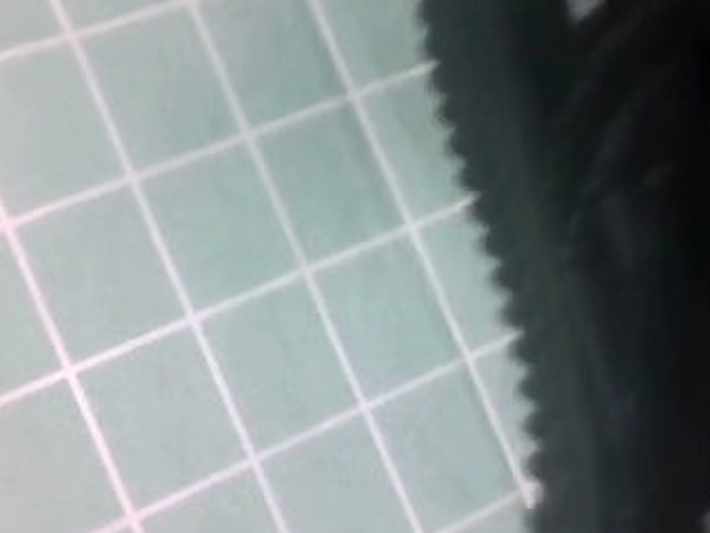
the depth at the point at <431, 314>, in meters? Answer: ~0.454 meters
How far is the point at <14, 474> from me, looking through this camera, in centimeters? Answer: ~41.1 centimeters
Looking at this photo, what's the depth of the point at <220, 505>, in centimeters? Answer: ~42.5 centimeters
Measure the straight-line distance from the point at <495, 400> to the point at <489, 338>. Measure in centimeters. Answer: ~2.1 centimeters
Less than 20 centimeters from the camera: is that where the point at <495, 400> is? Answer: No
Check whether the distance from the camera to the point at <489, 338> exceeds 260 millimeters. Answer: Yes
